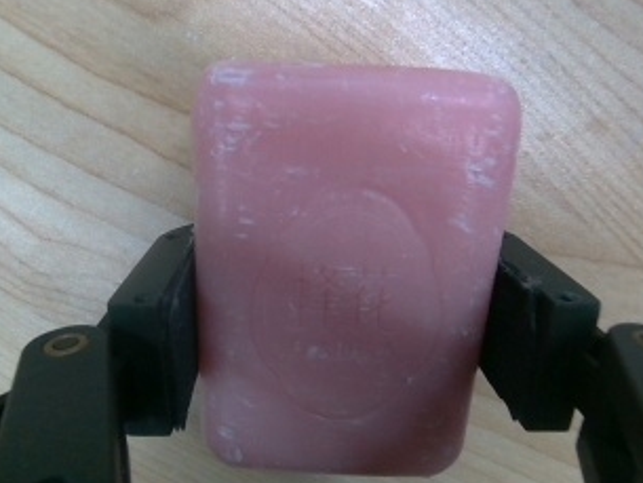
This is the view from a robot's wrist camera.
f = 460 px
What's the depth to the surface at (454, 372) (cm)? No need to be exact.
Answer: around 7 centimetres
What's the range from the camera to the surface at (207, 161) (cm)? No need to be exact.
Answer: around 7 centimetres
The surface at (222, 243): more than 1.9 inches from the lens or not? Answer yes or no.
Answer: yes
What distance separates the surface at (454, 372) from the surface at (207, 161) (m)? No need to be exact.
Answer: around 0.05 metres
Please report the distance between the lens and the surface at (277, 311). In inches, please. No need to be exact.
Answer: around 3 inches
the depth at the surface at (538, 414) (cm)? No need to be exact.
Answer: around 7 centimetres
